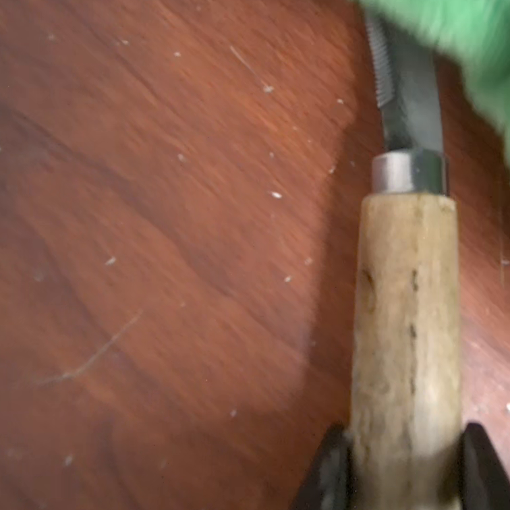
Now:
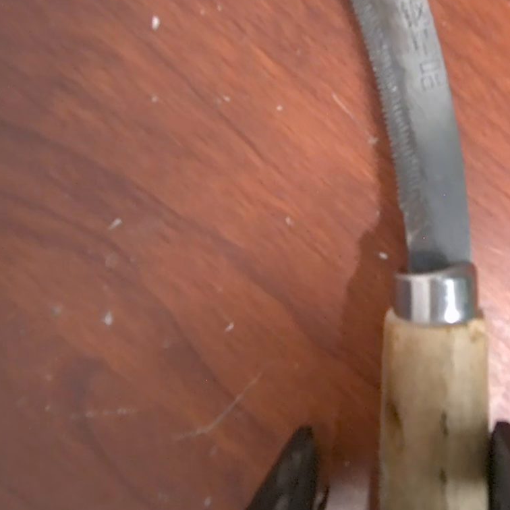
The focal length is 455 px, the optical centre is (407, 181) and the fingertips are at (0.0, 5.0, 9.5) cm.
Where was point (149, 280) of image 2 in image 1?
[25, 209]
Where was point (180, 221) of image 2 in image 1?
[65, 152]
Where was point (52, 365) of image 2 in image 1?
out of view
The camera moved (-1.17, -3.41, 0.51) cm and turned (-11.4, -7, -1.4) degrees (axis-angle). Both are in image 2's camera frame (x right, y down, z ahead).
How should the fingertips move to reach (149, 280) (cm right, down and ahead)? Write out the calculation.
Match in image 1: (25, 209)
Lens distortion: small
Corrected for the turn = (25, 209) rotated by (11.4, 7, 1.4) degrees = (109, 111)
Parallax in y = 111 - 280 = -169 px
Pixels from centre = 111 - 181 = -70 px
Depth = (focal length × move down - pixels from centre × move ahead) / parallax = (455 × (-3.41) - (-70) × 0.51) / (-169) = (-1551.55 - (-35.7)) / (-169) = -1515.85 / (-169) = 9.0 cm
Right of the camera = (x - centre x) × depth / focal length = (149 - 407) × 9.0 / 455 = -5.1 cm
Down from the camera = (y - centre y) × depth / focal length = (280 - 181) × 9.0 / 455 = 2.0 cm
Offset = (right, down, depth) - fingertips = (-5.1, 2.0, 9.0) - (0.0, 5.0, 9.5) = (-5.1, -3.0, -0.5) cm
Would closing now pinch that exact spot? no
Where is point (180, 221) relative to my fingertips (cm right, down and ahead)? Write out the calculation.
Match in image 1: (65, 152)
Lens distortion: small
Corrected for the turn = (65, 152) rotated by (11.4, 7, 1.4) degrees = (137, 57)
Parallax in y = 57 - 221 = -164 px
Pixels from centre = 57 - 181 = -124 px
Depth = (focal length × move down - pixels from centre × move ahead) / parallax = (455 × (-3.41) - (-124) × 0.51) / (-164) = (-1551.55 - (-63.24)) / (-164) = -1488.31 / (-164) = 9.1 cm
Right of the camera = (x - centre x) × depth / focal length = (180 - 407) × 9.1 / 455 = -4.5 cm
Down from the camera = (y - centre y) × depth / focal length = (221 - 181) × 9.1 / 455 = 0.8 cm
Offset = (right, down, depth) - fingertips = (-4.5, 0.8, 9.1) - (0.0, 5.0, 9.5) = (-4.5, -4.2, -0.4) cm
Would closing now pinch that exact spot? no
